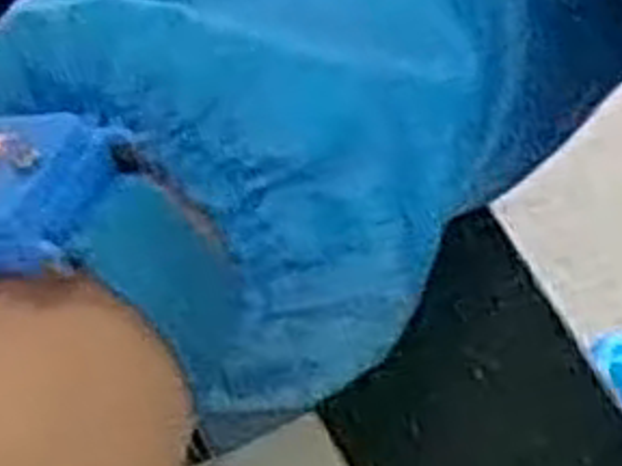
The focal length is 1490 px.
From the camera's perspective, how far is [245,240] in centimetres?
24.8

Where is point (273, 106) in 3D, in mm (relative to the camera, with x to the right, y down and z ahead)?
(-6, -21, 251)

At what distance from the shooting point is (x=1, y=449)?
0.212m

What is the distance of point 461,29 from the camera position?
0.269m

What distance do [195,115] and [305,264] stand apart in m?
0.032

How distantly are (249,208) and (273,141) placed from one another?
0.040 feet

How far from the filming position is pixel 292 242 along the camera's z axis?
253 millimetres

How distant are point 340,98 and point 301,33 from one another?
0.014 meters

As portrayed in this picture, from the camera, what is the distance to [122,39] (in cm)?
25.3

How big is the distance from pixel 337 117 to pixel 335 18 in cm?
2.1

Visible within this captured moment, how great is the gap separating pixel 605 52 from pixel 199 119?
111 mm

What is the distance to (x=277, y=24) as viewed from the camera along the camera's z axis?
26.1 cm

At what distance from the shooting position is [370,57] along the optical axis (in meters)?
0.260

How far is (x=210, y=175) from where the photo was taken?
0.244 m

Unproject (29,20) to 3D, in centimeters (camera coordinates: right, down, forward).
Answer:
(-5.0, -3.8, 26.2)

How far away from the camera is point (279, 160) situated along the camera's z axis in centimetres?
24.8

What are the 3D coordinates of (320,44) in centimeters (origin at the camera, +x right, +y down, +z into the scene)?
(0.2, -3.3, 26.0)
